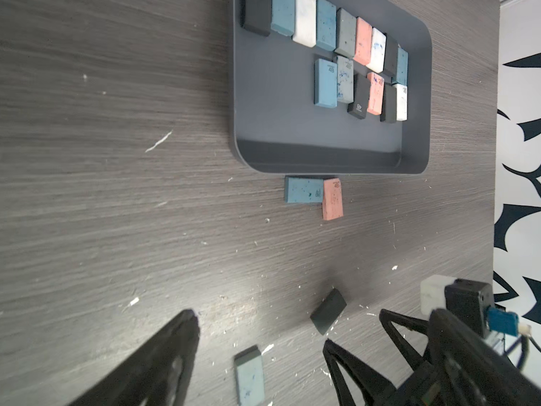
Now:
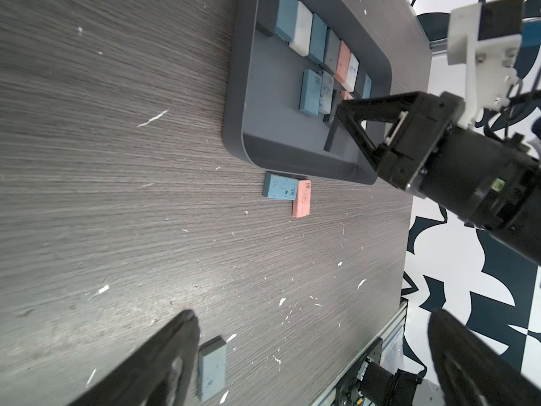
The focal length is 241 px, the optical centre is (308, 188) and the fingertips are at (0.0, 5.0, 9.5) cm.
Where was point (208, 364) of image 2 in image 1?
[244, 374]
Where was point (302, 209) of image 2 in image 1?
[333, 211]
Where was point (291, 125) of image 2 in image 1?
[307, 122]
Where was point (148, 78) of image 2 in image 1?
[150, 105]
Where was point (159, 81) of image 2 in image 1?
[160, 106]
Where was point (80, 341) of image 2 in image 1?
[120, 347]
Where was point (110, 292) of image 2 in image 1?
[141, 304]
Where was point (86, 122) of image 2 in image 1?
[100, 155]
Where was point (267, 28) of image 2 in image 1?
[259, 28]
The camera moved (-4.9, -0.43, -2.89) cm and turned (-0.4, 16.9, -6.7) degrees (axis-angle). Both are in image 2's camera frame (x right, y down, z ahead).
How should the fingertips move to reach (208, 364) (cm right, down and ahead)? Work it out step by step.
Same point in image 1: (244, 374)
Lens distortion: small
Corrected for the turn = (244, 374) rotated by (0.4, -16.9, 6.7) degrees = (133, 385)
Shift in x = 133 − 208 = -75 px
Pixels from centre = 133 − 308 = -175 px
Depth = (focal length × move right − pixels from centre × move ahead) ÷ shift = (241 × (-4.9) − (-175) × (-2.89)) ÷ (-75) = (-1180.9 − 505.75) ÷ (-75) = -1686.65 ÷ (-75) = 22.5 cm
Right of the camera ≈ -9.4 cm
Down from the camera ≈ 15.4 cm
From the fingertips = (right, down, depth) − fingertips = (-9.4, 15.4, 22.5) − (0.0, 5.0, 9.5) = (-9.4, 10.4, 13.0) cm
Between the fingers? no
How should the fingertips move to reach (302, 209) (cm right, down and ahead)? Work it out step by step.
Same point in image 1: (333, 211)
Lens distortion: small
Corrected for the turn = (333, 211) rotated by (0.4, -16.9, 6.7) degrees = (259, 208)
Shift in x = 259 − 302 = -43 px
Pixels from centre = 259 − 308 = -49 px
Depth = (focal length × move right − pixels from centre × move ahead) ÷ shift = (241 × (-4.9) − (-49) × (-2.89)) ÷ (-43) = (-1180.9 − 141.61) ÷ (-43) = -1322.51 ÷ (-43) = 30.8 cm
Right of the camera ≈ -0.7 cm
Down from the camera ≈ 2.5 cm
From the fingertips = (right, down, depth) − fingertips = (-0.7, 2.5, 30.8) − (0.0, 5.0, 9.5) = (-0.7, -2.5, 21.3) cm
Between the fingers? no
